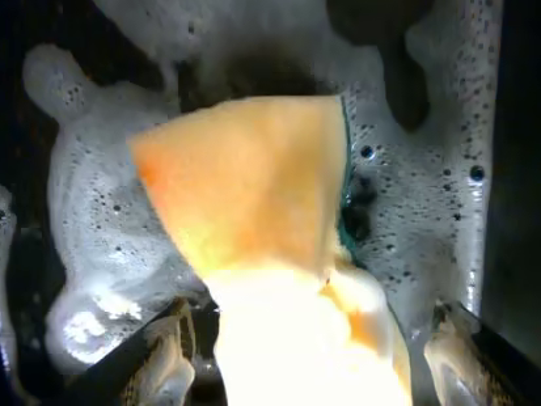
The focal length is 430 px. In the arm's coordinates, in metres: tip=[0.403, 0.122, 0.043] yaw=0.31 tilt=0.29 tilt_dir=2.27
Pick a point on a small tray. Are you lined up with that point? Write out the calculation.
Small tray: at (536, 131)
Going straight down, the gripper lands at: (312, 319)
Error right in the image ≈ 0.062 m
Error up in the image ≈ 0.040 m
Image right, in the arm's axes = (cos(yaw), sin(yaw)) = (cos(0.31), sin(0.31)) = (0.952, 0.305)
Image up, in the arm's axes = (-sin(yaw), cos(yaw)) = (-0.305, 0.952)
Move = error right × image right + error up × image up = 0.062 × (0.952, 0.305) + 0.040 × (-0.305, 0.952) = (0.047, 0.057) m
Target = tip + move = (0.403, 0.122) + (0.047, 0.057) = (0.450, 0.179) m
Distance to move = √(0.047² + 0.057²) = 0.074 m
Lined up (within 0.02 m)? 0.074 ≥ 0.02, so no
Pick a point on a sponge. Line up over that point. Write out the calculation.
Sponge: at (249, 184)
Going straight down, the gripper lands at: (312, 319)
Error right in the image ≈ -0.013 m
Error up in the image ≈ 0.031 m
Image right, in the arm's axes = (cos(yaw), sin(yaw)) = (cos(0.31), sin(0.31)) = (0.952, 0.305)
Image up, in the arm's axes = (-sin(yaw), cos(yaw)) = (-0.305, 0.952)
Move = error right × image right + error up × image up = -0.013 × (0.952, 0.305) + 0.031 × (-0.305, 0.952) = (-0.022, 0.026) m
Target = tip + move = (0.403, 0.122) + (-0.022, 0.026) = (0.381, 0.148) m
Distance to move = √((-0.022)² + 0.026²) = 0.034 m
Lined up before the move (within 0.02 m)? 0.034 ≥ 0.02, so no
